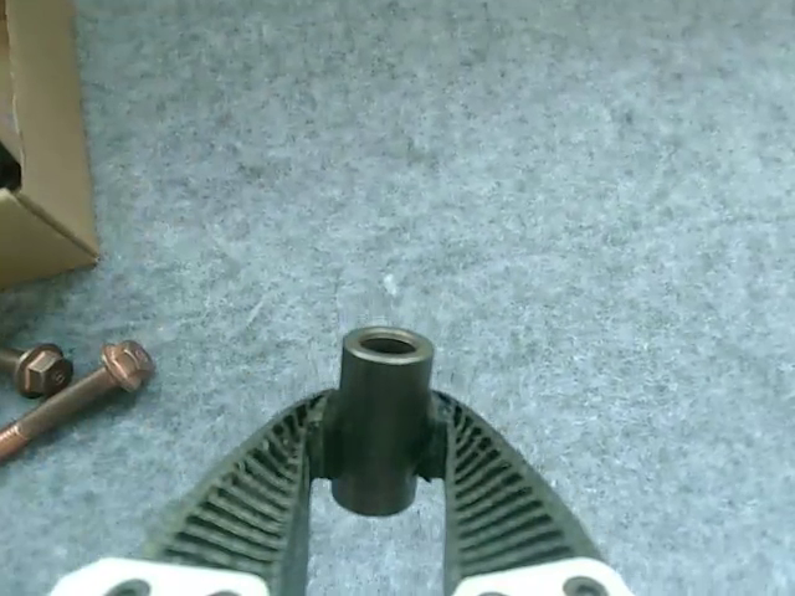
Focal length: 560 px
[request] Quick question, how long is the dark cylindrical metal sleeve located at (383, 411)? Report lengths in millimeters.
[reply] Around 37 mm, longest side.
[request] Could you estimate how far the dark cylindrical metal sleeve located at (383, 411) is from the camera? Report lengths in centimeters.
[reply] 10.4 cm, roughly.
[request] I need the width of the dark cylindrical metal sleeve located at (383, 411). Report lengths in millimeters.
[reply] Somewhere near 21 mm.
